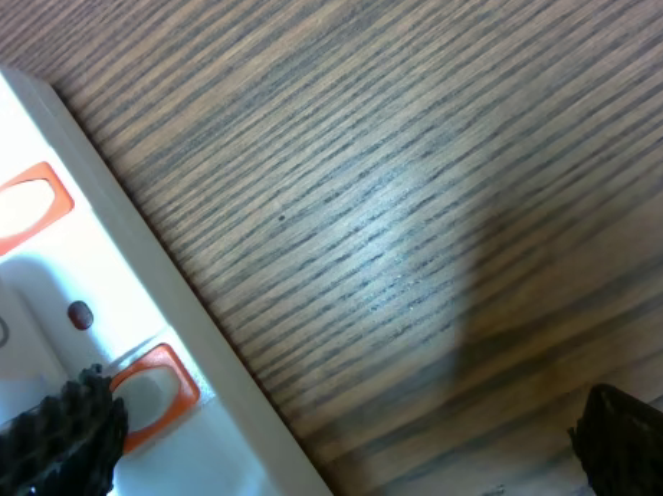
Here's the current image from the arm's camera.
How much more forward travel do the fingers need to be level with the spot at column 76, row 309 in centimeters? 1.7 cm
Is the orange-rimmed switch at column 150, row 388 to the gripper's left or to its right? left
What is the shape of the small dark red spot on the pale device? Round or slightly oval
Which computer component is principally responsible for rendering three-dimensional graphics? The graphics processing unit (GPU)
how much left or right till im lined up with the spot at column 76, row 309
Measure in centimeters. 6.5 cm left
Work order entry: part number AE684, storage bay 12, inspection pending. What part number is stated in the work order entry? AE684
Robot self-check: advance 2 cm in gripper direction; still short of the orange-rimmed switch at column 150, row 388? no
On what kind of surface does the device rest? It rests on a brown surface with a dark, striped wood grain.
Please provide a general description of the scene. A pale, straight-edged device with two orange-rimmed features lies along the left side of the view, on a brown surface with a striped wood grain. Dark gripper tips appear at the lower left and lower right. Light reflects off the middle of the surface, and a shadow falls toward the right.
